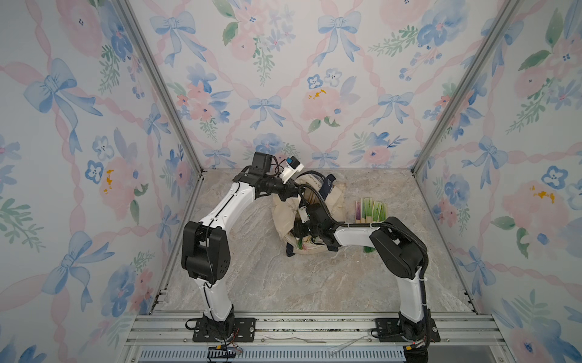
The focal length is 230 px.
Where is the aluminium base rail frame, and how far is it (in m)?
(280, 338), 0.747 m
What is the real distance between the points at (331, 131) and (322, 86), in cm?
22.1
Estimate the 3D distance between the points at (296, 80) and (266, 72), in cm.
12.4
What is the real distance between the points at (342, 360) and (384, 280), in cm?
31.4
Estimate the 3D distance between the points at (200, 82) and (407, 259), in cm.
95.8
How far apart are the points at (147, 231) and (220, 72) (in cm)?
67.0
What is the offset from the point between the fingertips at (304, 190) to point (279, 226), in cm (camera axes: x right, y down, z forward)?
-9.6, 14.6, 6.2
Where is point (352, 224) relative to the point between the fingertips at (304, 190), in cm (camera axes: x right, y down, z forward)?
13.7, 10.6, -15.3
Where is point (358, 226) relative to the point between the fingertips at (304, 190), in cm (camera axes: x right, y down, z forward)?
14.8, 10.8, -17.8
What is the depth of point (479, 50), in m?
0.807
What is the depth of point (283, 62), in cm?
86.4
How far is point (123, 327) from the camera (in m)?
0.716
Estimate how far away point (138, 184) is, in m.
0.791
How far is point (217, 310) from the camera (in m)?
0.611
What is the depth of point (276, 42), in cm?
81.3
